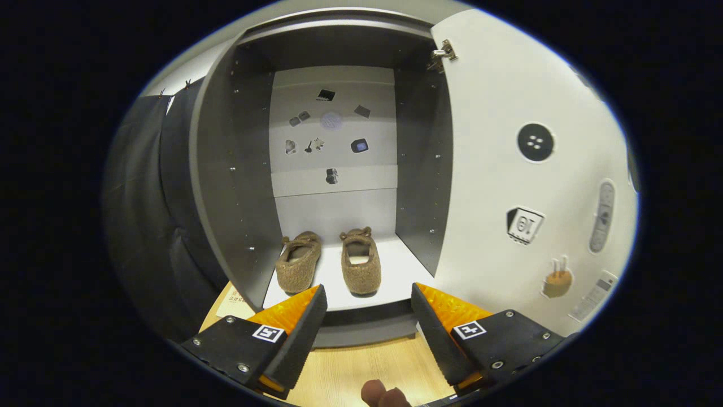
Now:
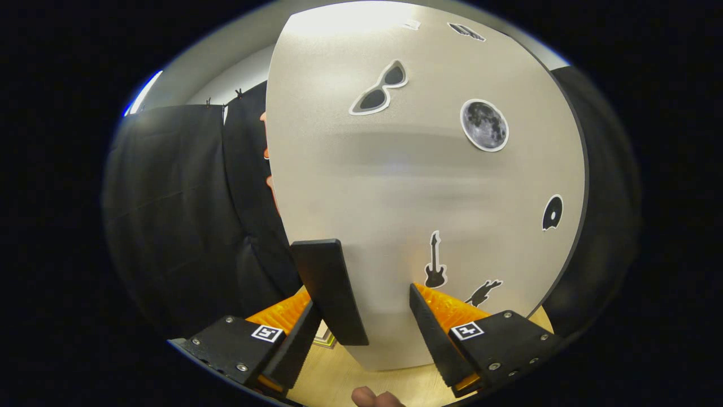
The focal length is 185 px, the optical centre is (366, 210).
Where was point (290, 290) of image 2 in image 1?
[221, 283]
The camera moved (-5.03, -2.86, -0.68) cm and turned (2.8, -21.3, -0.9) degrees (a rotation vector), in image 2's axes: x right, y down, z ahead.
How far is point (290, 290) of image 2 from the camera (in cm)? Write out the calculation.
In image 1: (221, 283)
Lens distortion: too large to triangulate
Depth by eye ≈ 86.1 cm
